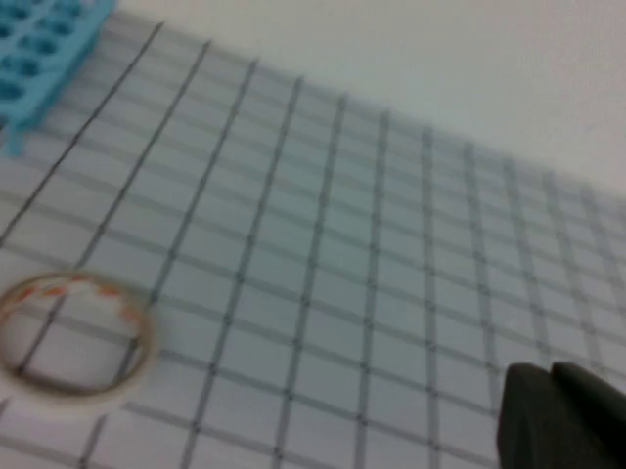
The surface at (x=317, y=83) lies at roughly 64.9 cm from the camera.
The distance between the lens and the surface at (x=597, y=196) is 71.5 cm.
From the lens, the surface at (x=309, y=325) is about 42.5 cm away.
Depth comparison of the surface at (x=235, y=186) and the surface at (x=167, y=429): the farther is the surface at (x=235, y=186).
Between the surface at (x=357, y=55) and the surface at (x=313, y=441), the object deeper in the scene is the surface at (x=357, y=55).
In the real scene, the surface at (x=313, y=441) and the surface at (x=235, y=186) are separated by 22.2 cm, point to point.
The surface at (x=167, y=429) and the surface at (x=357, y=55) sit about 43.7 cm from each other.
